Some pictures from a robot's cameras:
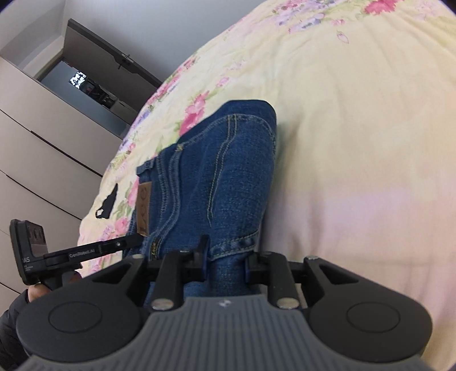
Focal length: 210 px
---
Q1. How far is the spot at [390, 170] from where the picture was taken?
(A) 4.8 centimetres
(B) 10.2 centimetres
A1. B

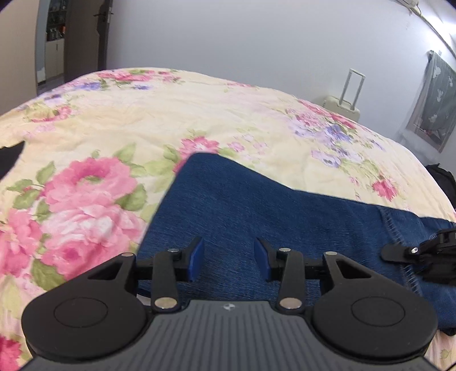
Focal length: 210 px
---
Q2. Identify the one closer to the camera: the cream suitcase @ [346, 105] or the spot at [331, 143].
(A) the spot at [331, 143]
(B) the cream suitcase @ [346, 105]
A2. A

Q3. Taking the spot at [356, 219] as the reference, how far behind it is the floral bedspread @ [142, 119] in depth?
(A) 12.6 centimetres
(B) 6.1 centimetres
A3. A

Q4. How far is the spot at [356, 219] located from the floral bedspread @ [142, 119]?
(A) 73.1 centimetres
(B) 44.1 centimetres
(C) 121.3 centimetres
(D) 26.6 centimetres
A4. B

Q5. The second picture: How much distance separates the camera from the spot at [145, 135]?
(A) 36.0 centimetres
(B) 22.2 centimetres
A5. A

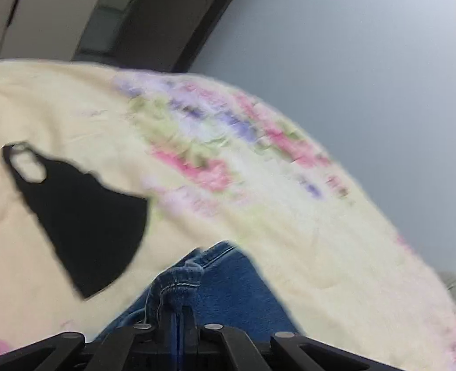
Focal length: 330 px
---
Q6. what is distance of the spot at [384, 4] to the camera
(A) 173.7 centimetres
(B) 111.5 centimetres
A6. A

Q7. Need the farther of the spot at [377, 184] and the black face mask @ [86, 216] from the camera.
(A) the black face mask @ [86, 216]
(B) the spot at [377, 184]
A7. B

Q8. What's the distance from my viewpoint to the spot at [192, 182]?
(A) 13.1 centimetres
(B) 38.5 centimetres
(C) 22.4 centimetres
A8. B

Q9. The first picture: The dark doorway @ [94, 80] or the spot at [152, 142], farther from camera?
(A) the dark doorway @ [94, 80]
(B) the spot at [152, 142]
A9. A

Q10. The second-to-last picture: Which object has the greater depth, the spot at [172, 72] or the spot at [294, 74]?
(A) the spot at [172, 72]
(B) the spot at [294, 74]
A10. B

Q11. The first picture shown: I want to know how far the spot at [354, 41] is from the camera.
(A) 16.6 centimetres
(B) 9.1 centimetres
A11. A

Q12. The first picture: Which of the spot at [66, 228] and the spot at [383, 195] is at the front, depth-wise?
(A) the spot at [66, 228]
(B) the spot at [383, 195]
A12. B

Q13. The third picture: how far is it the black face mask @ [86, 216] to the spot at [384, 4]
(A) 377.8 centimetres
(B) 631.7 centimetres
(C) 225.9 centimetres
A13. C

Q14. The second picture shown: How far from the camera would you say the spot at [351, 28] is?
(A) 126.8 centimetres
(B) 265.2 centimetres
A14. A

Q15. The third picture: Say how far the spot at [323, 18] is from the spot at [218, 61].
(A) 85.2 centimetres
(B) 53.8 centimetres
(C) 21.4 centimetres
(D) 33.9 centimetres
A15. A

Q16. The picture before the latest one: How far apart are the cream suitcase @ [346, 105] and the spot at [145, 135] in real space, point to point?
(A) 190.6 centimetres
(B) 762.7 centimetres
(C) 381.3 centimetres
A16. A

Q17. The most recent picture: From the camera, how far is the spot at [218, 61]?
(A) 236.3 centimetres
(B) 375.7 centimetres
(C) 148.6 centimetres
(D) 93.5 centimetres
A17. A

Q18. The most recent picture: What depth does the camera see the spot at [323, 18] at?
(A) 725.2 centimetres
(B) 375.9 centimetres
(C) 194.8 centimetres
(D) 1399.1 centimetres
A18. C

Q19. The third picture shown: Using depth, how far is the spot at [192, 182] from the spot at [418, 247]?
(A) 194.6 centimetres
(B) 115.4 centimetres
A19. A

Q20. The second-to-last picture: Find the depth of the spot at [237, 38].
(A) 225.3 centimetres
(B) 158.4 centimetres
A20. B

